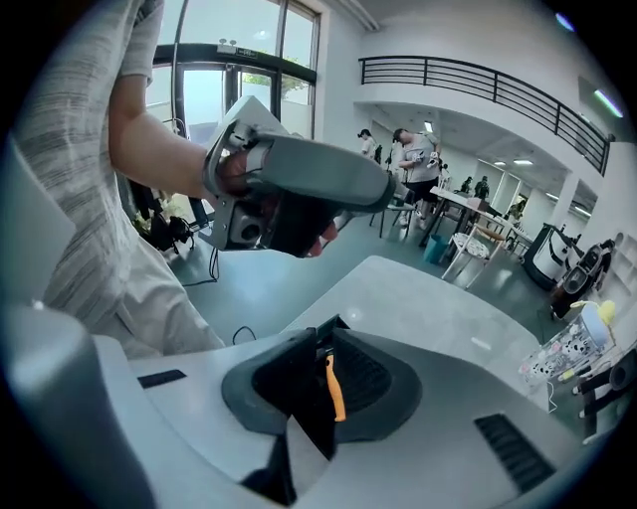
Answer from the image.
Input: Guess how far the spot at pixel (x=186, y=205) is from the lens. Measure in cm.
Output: Approx. 180.4 centimetres
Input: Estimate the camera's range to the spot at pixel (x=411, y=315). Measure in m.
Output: Approx. 0.276 metres
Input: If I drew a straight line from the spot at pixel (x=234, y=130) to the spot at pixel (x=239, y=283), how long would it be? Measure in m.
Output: Approx. 1.408 metres
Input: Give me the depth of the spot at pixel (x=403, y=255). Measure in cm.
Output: Approx. 173.9 centimetres
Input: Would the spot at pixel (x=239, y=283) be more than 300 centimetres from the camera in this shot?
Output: No
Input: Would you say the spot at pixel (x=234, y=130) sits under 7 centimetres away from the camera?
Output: No
